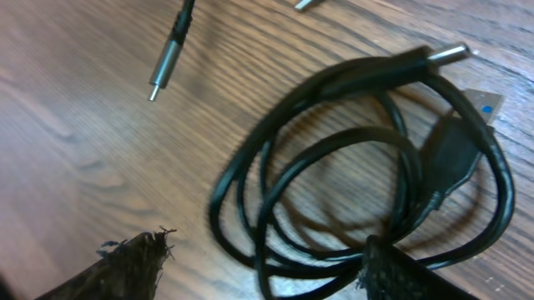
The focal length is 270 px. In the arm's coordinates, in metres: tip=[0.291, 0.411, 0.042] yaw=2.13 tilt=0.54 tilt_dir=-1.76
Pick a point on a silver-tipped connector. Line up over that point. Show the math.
Silver-tipped connector: pixel (455, 52)
Spot straight below the gripper: (300, 211)
Gap right in the picture: about 0.061 m
Gap up in the picture: about 0.071 m
Picture right, in the arm's axes = (cos(yaw), sin(yaw)) = (cos(2.13), sin(2.13)) = (-0.531, 0.848)
Picture up, in the arm's axes = (-sin(yaw), cos(yaw)) = (-0.848, -0.531)
Move = gap right * picture right + gap up * picture up = 0.061 * (-0.531, 0.848) + 0.071 * (-0.848, -0.531) = (-0.093, 0.014) m
New position = tip + move = (0.291, 0.411) + (-0.093, 0.014) = (0.198, 0.425) m
Distance to move = sqrt((-0.093)^2 + 0.014^2) = 0.094 m
Lined up before the move (within 0.02 m)? 0.094 >= 0.02, so no
